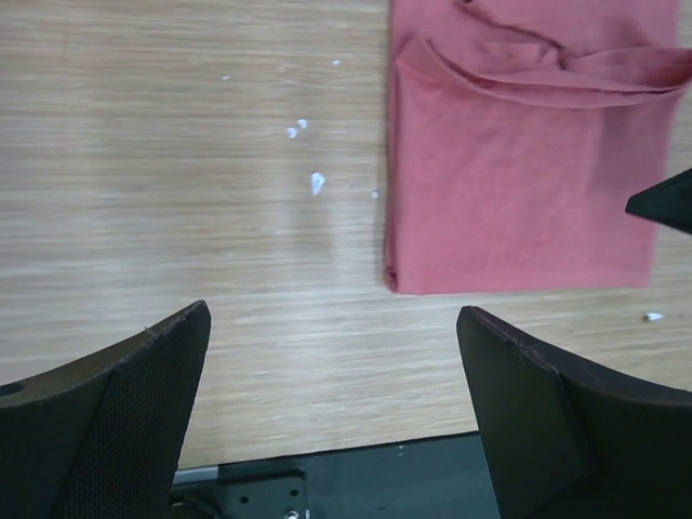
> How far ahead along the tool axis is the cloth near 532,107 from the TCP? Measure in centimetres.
23.0 centimetres forward.
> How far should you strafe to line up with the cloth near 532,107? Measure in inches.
I'd say 6.1 inches right.
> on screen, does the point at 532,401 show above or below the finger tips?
The point at 532,401 appears below the finger tips in the picture.
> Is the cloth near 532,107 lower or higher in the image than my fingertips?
In the image, the cloth near 532,107 appears higher than the fingertips.
